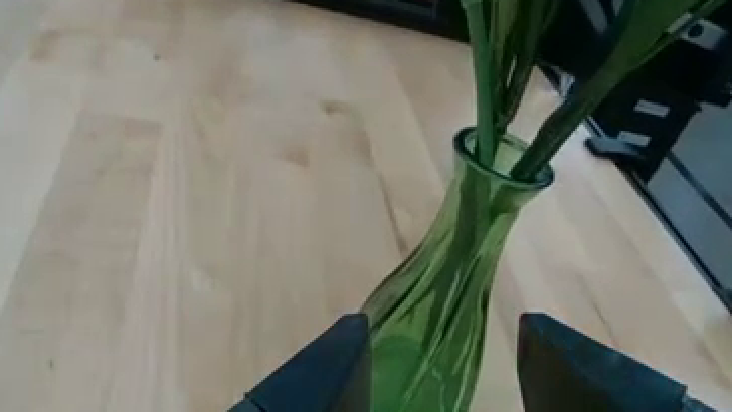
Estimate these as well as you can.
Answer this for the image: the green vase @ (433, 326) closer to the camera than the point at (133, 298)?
yes
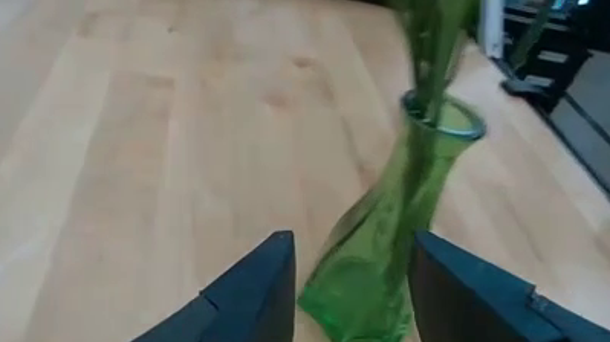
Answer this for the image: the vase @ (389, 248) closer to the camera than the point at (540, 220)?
yes
